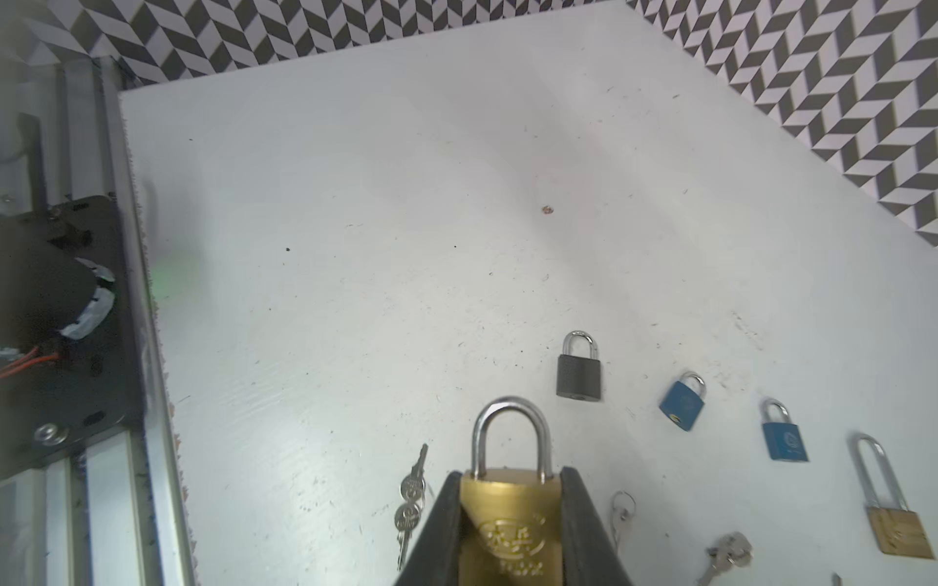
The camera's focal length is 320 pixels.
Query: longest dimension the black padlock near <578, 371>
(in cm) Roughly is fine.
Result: 6 centimeters
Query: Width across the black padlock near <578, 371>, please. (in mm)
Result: 31 millimeters
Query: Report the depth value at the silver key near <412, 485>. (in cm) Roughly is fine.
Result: 21 centimeters
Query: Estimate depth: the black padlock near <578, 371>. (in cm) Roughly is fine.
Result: 24 centimeters
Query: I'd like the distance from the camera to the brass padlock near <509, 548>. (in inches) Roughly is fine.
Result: 3 inches
